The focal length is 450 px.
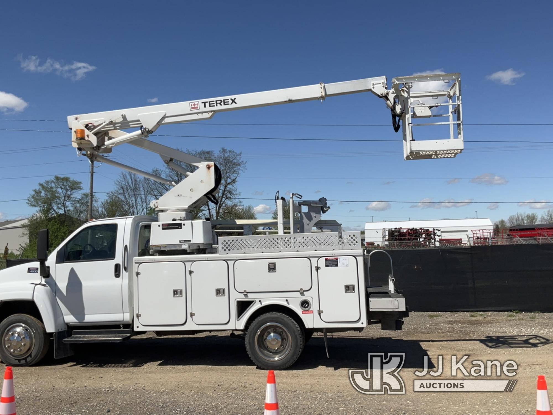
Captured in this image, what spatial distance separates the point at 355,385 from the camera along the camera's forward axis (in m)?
5.87

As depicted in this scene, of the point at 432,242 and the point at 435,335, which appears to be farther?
the point at 432,242

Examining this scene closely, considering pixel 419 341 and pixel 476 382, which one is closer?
pixel 476 382

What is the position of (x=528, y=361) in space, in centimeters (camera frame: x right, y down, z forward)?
(386, 235, 683)

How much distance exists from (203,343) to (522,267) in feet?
26.3

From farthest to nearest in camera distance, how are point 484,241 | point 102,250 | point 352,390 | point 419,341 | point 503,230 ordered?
point 503,230 > point 484,241 > point 419,341 > point 102,250 > point 352,390

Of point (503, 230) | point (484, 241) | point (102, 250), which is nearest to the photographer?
point (102, 250)

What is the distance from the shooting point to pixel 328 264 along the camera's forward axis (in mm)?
6383

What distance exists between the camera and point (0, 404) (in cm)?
369

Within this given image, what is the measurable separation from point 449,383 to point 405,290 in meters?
6.07

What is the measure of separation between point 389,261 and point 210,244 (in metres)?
6.47

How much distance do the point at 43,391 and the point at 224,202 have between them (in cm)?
2876

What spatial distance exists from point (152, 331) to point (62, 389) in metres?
1.36

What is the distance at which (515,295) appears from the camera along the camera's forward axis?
36.6 feet

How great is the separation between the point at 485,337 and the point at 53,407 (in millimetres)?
7602

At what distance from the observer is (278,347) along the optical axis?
6.51m

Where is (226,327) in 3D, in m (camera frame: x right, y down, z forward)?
(-0.74, 1.77, 6.57)

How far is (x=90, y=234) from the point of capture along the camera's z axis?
7.12m

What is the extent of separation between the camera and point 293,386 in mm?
5801

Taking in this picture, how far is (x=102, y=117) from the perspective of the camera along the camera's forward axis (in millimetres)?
8234

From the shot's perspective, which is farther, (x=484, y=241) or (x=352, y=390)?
(x=484, y=241)

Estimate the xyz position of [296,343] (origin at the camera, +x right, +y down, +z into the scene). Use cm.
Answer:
(28, 193, 634)

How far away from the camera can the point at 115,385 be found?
6086mm
